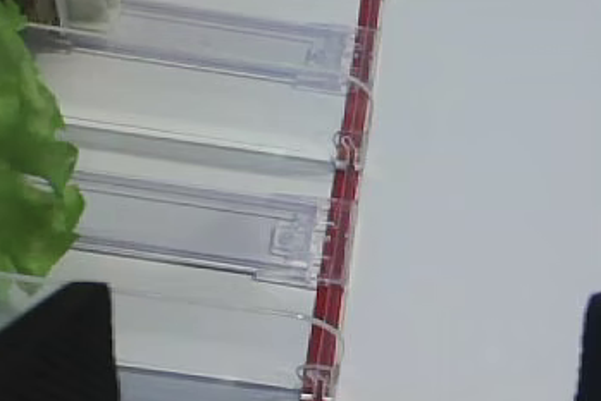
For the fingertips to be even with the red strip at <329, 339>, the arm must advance 0.165 m.
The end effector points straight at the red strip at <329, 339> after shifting 0.010 m left and 0.113 m down.
